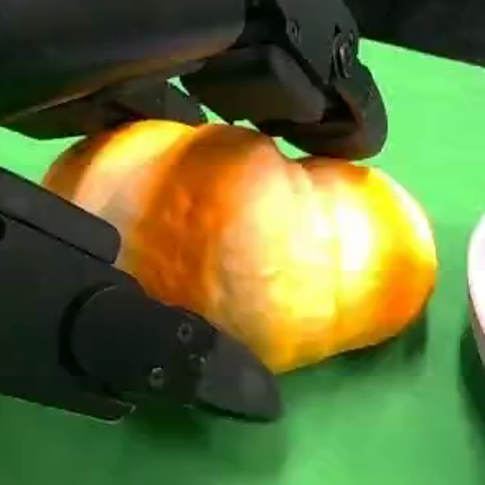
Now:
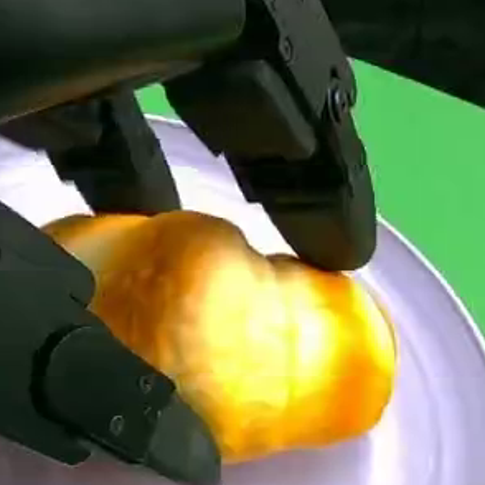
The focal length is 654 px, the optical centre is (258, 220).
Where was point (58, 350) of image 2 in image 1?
on the gripper
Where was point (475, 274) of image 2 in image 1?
out of view
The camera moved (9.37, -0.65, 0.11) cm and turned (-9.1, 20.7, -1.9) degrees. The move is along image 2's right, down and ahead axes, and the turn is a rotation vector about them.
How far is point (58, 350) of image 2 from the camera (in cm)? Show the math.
Match in image 1: it moves with the camera, so can't triangulate
Depth by eye ≈ 9.3 cm
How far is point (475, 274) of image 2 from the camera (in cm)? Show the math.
Match in image 1: out of view, so can't triangulate
Depth by eye ≈ 31.2 cm
